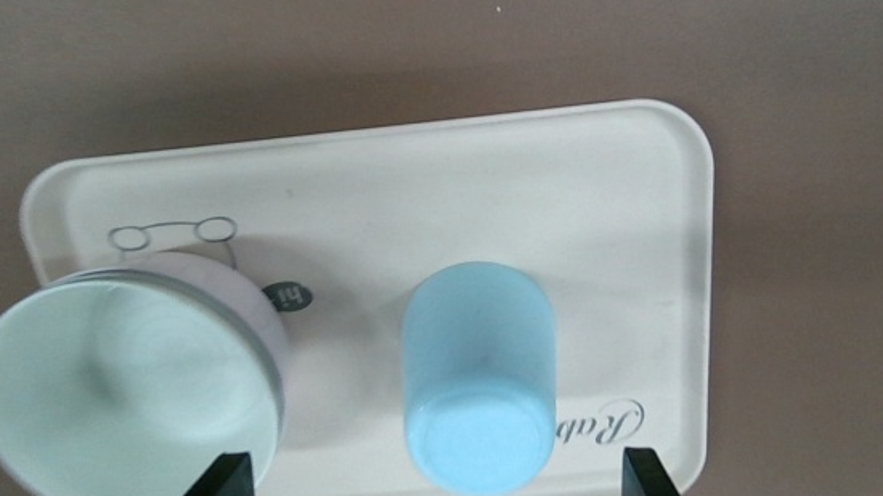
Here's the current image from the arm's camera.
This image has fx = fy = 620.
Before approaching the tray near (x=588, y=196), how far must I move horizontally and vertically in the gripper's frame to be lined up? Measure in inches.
right: 2.3 inches / up: 2.6 inches
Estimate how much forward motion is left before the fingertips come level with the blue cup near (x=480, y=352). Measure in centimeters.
6.7 centimeters
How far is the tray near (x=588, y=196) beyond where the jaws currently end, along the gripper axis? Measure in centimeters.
12.5 centimeters
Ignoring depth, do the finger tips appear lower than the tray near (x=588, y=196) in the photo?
yes
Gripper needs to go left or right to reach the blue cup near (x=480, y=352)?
right
